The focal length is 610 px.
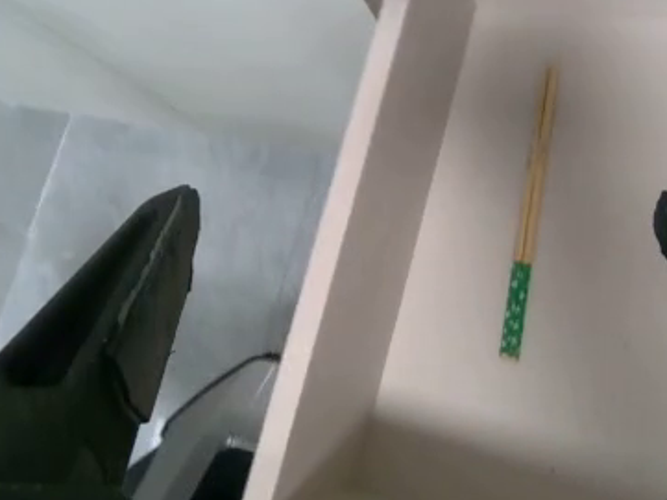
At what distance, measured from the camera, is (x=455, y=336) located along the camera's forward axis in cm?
45.9

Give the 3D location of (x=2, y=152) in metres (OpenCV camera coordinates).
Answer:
(-0.567, -0.171, 1.086)

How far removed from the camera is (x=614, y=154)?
1.418ft

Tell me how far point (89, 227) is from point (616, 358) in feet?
3.167

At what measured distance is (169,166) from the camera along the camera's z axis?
108.5cm

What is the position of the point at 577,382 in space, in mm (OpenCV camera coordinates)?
(173, 94, 417)

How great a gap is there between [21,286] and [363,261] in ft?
3.198

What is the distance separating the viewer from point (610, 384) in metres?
0.408

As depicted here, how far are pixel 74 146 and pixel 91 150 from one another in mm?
41

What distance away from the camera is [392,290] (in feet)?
1.491

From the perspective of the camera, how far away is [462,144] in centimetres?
47.6

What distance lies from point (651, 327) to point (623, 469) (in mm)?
98

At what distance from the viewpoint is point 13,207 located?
113.4cm

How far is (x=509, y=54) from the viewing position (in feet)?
1.530

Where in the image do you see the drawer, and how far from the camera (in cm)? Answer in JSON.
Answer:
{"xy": [351, 261], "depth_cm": 38.5}
